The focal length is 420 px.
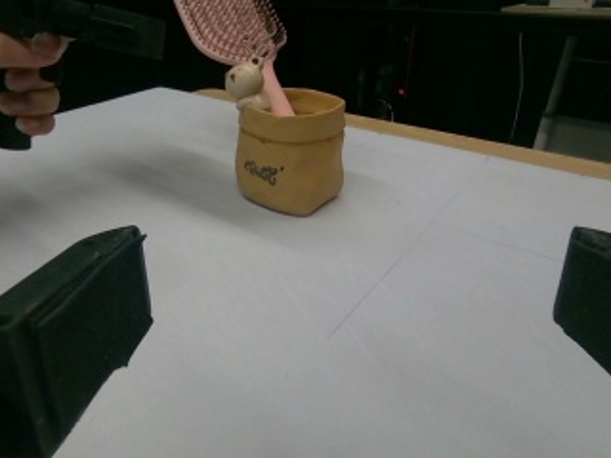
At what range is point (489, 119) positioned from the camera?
161.7 cm

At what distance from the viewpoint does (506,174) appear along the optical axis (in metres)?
0.366

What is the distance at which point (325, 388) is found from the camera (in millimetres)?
184

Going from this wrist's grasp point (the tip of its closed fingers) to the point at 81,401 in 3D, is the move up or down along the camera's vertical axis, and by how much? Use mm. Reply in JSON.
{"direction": "down", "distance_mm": 20}

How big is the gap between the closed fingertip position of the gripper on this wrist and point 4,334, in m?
0.078

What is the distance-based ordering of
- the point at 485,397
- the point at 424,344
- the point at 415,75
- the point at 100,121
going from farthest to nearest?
1. the point at 415,75
2. the point at 100,121
3. the point at 424,344
4. the point at 485,397

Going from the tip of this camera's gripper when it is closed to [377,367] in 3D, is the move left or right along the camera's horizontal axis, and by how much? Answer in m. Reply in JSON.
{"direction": "right", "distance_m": 0.022}

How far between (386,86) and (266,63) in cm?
181.8

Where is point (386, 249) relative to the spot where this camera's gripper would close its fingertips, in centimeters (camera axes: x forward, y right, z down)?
(16.1, 4.2, 0.7)

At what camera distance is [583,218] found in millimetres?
300

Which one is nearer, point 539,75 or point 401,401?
point 401,401

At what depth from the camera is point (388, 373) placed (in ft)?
0.625

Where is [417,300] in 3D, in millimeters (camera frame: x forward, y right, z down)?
(231, 63, 40)

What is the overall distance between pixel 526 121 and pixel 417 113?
1.653 feet

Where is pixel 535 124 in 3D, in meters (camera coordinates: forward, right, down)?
(1.516, 0.859, -0.388)

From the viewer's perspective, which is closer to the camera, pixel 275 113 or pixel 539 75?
pixel 275 113

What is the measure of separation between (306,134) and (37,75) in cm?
18.1

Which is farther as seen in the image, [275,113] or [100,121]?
[100,121]

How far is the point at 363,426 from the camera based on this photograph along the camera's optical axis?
169mm

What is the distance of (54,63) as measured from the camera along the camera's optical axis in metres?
0.277

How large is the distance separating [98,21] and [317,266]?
19.5 cm

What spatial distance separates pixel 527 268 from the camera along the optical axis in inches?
9.92

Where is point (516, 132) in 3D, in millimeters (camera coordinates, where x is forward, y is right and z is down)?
(1570, 813, -371)

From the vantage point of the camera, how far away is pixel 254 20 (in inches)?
13.19

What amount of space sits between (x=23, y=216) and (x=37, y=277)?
0.312 m

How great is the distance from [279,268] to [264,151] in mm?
86

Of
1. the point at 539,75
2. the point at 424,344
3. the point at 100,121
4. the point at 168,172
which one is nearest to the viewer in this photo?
the point at 424,344
